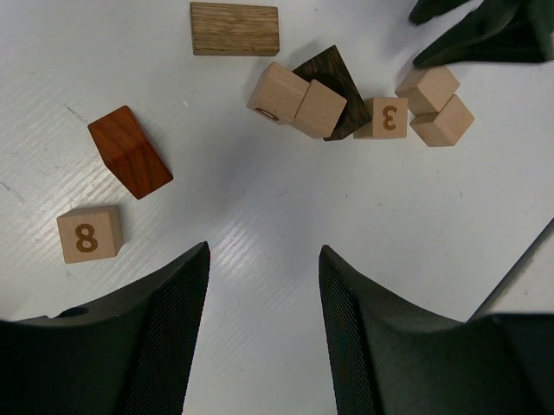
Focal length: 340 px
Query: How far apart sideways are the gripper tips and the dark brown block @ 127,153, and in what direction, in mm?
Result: Maybe 86 millimetres left.
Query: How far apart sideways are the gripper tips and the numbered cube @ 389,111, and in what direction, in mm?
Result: Maybe 89 millimetres right.
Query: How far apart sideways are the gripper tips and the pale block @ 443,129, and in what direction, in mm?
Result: Maybe 137 millimetres right.
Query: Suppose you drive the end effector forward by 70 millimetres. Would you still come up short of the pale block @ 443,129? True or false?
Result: true
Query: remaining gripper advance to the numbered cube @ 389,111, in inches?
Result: Roughly 5.4 inches ahead of the tips.
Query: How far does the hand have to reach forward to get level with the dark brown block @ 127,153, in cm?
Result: Roughly 7.5 centimetres ahead of the tips.
